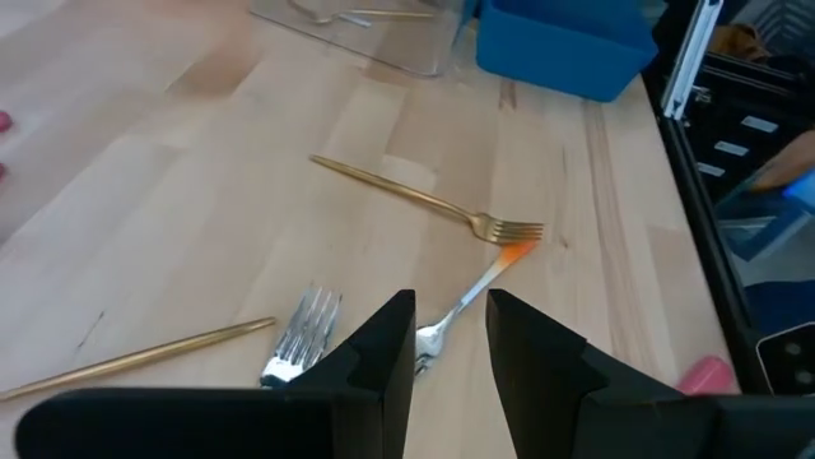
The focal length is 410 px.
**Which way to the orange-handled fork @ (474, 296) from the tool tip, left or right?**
right

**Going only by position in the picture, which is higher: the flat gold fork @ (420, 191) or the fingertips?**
the flat gold fork @ (420, 191)

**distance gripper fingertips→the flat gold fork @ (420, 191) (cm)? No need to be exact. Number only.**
22

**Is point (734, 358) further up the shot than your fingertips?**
no

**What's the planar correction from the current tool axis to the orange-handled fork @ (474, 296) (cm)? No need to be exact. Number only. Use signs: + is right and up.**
3, -8

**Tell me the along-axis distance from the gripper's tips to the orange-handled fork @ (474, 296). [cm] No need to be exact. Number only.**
15

